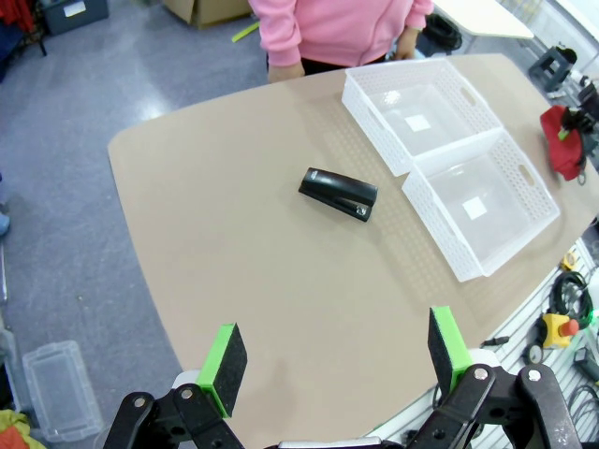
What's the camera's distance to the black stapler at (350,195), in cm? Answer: Its depth is about 49.6 centimetres.
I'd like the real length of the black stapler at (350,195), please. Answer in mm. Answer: It comes to about 110 millimetres.
